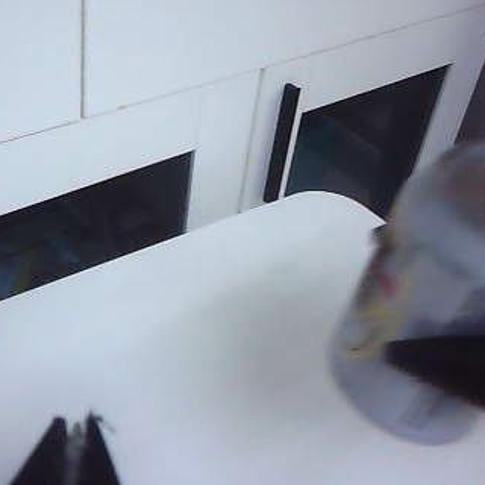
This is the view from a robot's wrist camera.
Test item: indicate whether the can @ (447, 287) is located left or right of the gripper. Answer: right
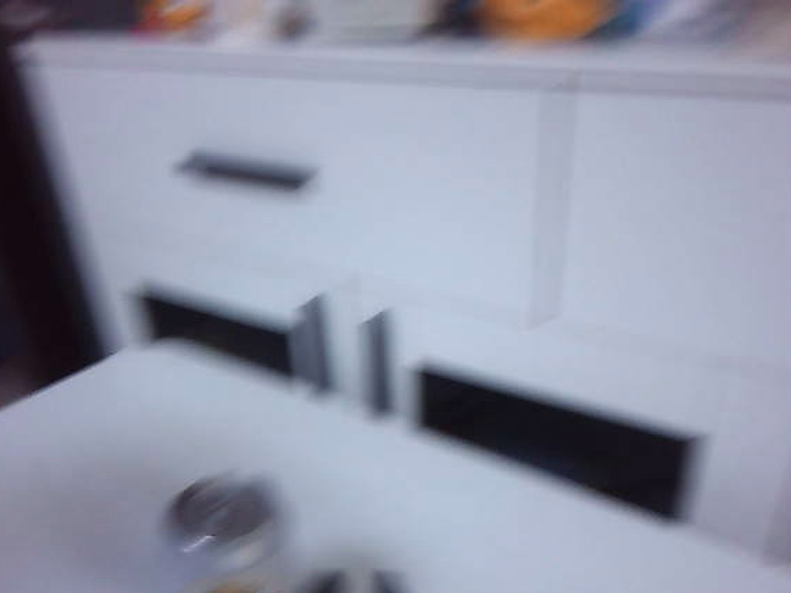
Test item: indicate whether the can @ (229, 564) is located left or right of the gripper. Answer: left
